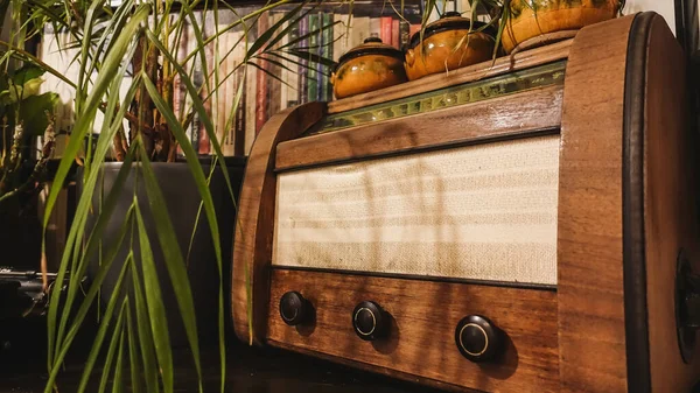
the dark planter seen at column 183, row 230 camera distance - 0.910 m
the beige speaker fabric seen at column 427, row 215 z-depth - 0.716 m
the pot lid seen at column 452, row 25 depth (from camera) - 0.794 m
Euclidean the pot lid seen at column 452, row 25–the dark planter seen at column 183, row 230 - 0.427 m
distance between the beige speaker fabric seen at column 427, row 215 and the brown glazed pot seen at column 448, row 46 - 0.200 m
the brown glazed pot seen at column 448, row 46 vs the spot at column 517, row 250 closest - The spot at column 517, row 250
